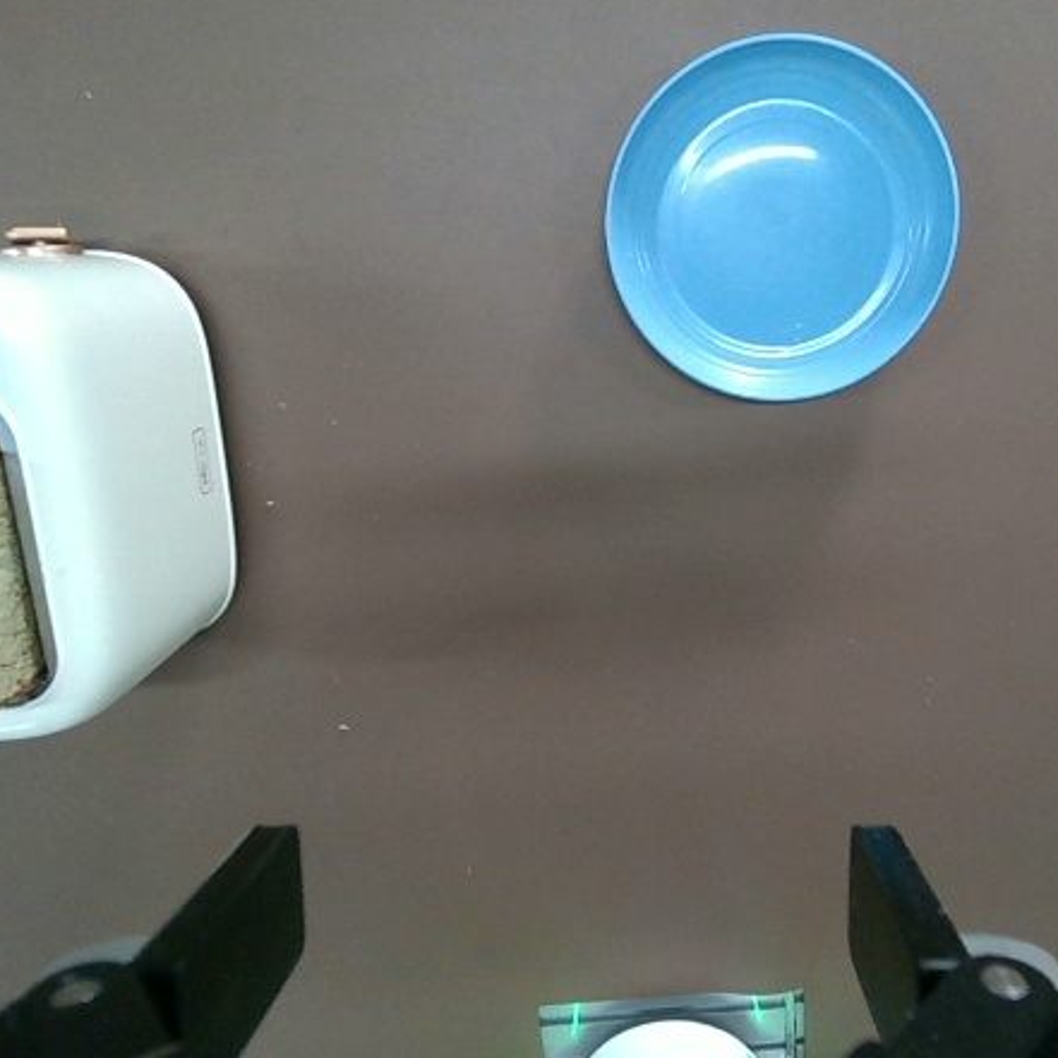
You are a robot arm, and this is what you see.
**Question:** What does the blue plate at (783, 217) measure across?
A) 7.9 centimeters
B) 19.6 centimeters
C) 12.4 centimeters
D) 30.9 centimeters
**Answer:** B

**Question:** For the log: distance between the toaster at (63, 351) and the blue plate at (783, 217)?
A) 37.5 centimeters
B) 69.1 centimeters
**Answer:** A

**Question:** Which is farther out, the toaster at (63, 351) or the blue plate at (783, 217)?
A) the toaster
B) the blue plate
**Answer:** B

